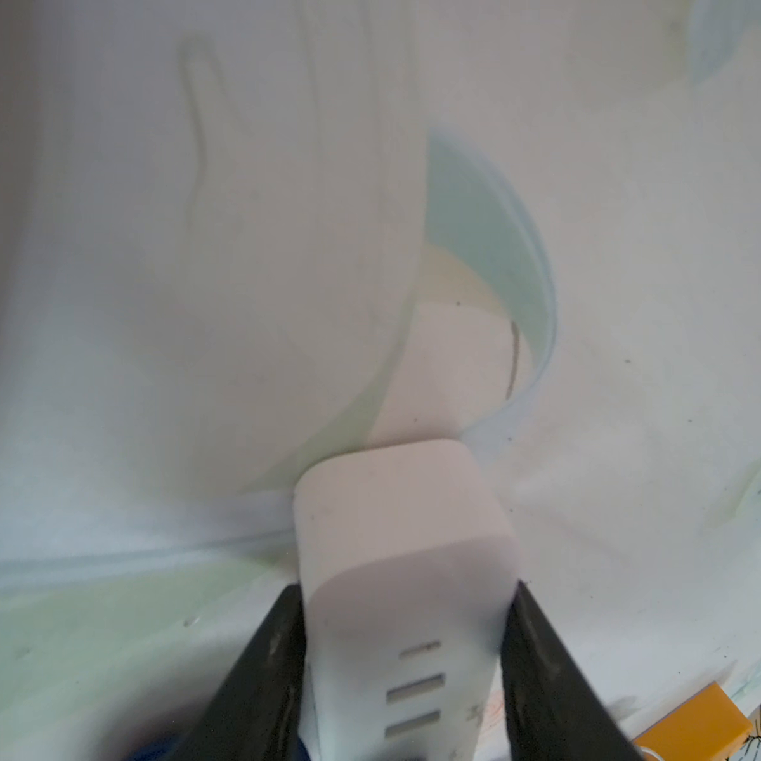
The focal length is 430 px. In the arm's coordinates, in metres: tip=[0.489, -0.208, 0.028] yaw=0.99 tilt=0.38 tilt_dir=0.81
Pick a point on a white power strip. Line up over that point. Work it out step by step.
White power strip: pixel (403, 532)
Spot straight below the gripper: (405, 609)
Error right in the picture ≈ -0.003 m
Error up in the picture ≈ 0.032 m
Picture right, in the arm's axes = (cos(yaw), sin(yaw)) = (cos(0.99), sin(0.99)) = (0.549, 0.836)
Picture up, in the arm's axes = (-sin(yaw), cos(yaw)) = (-0.836, 0.549)
Move = error right * picture right + error up * picture up = -0.003 * (0.549, 0.836) + 0.032 * (-0.836, 0.549) = (-0.028, 0.015) m
Goal = tip + move = (0.489, -0.208) + (-0.028, 0.015) = (0.461, -0.193) m
Distance to move = sqrt((-0.028)^2 + 0.015^2) = 0.032 m
Lined up already (within 0.02 m)? 0.032 >= 0.02, so no
